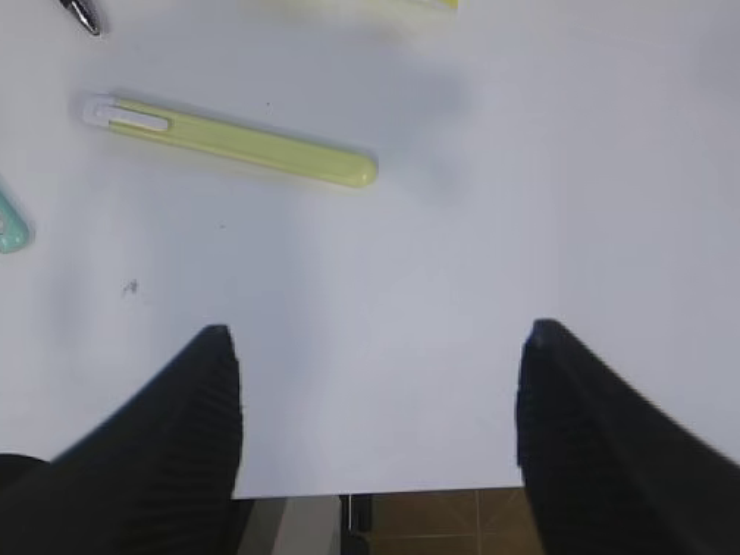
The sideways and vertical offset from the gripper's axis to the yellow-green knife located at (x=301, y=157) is 3 cm to the left and 4 cm down.
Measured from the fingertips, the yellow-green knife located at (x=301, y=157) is 20 cm away.
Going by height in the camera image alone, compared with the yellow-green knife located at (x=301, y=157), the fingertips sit lower.
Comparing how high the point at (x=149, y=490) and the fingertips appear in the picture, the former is lower.
